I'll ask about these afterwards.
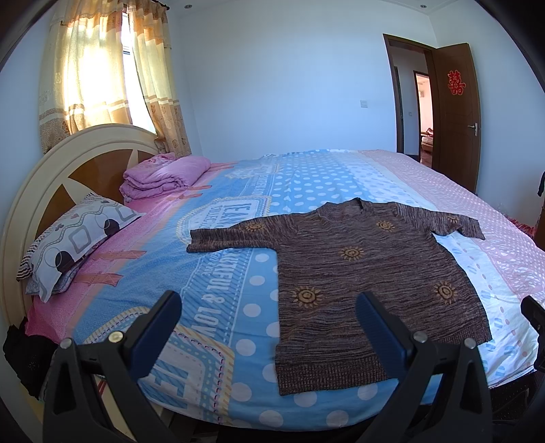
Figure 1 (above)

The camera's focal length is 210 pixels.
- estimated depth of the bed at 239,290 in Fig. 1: 37.6cm
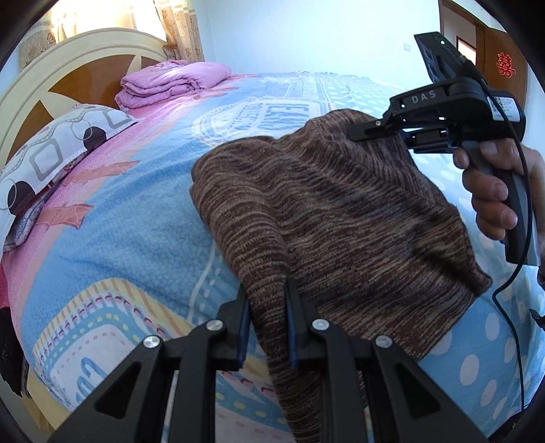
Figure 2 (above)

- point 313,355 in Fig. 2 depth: 6.4cm
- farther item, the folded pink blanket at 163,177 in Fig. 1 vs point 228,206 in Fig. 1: the folded pink blanket at 163,177 in Fig. 1
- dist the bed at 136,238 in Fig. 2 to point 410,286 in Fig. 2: 24.4cm
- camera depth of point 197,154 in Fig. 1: 220.4cm
